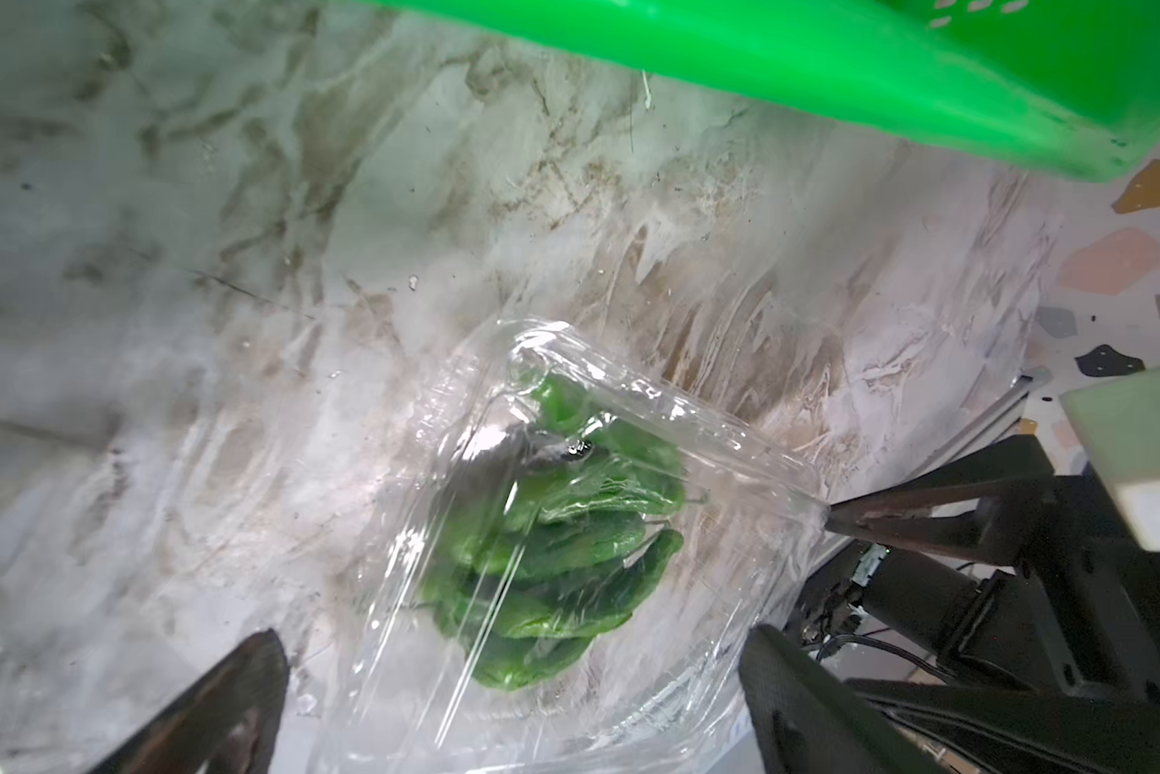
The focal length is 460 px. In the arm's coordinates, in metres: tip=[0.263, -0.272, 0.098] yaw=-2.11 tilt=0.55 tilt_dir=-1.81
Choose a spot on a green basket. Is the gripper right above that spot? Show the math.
Green basket: at (1047, 52)
Going straight down, the gripper lands at: (398, 474)
Error right in the picture ≈ 0.246 m
Error up in the picture ≈ 0.137 m
Picture right, in the arm's axes = (cos(yaw), sin(yaw)) = (cos(-2.11), sin(-2.11)) = (-0.513, -0.858)
Picture up, in the arm's axes = (-sin(yaw), cos(yaw)) = (0.858, -0.513)
Move = error right × picture right + error up × picture up = 0.246 × (-0.513, -0.858) + 0.137 × (0.858, -0.513) = (-0.009, -0.281) m
New position = tip + move = (0.263, -0.272) + (-0.009, -0.281) = (0.254, -0.553) m
Distance to move = √((-0.009)² + (-0.281)²) = 0.281 m
Lined up (within 0.02 m)? 0.281 ≥ 0.02, so no
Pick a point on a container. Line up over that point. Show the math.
Container: at (603, 530)
Going straight down, the gripper lands at: (398, 474)
Error right in the picture ≈ 0.082 m
Error up in the picture ≈ -0.040 m
Picture right, in the arm's axes = (cos(yaw), sin(yaw)) = (cos(-2.11), sin(-2.11)) = (-0.513, -0.858)
Picture up, in the arm's axes = (-sin(yaw), cos(yaw)) = (0.858, -0.513)
Move = error right × picture right + error up × picture up = 0.082 × (-0.513, -0.858) + (-0.040) × (0.858, -0.513) = (-0.076, -0.050) m
New position = tip + move = (0.263, -0.272) + (-0.076, -0.050) = (0.187, -0.322) m
Distance to move = √((-0.076)² + (-0.050)²) = 0.091 m
Lined up to begin with (within 0.02 m)? 0.091 ≥ 0.02, so no
